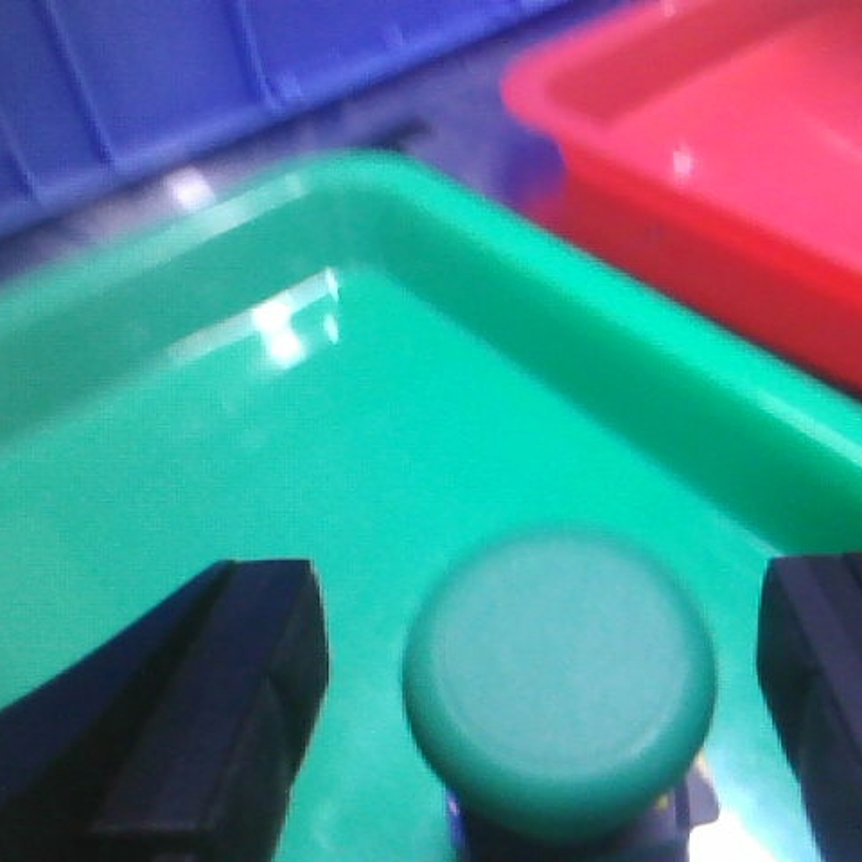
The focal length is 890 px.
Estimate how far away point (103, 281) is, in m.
0.256
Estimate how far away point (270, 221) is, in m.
0.280
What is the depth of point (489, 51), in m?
0.431
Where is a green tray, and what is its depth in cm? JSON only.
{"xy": [202, 449], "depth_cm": 24.6}
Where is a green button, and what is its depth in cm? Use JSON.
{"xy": [559, 674], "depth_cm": 11.1}
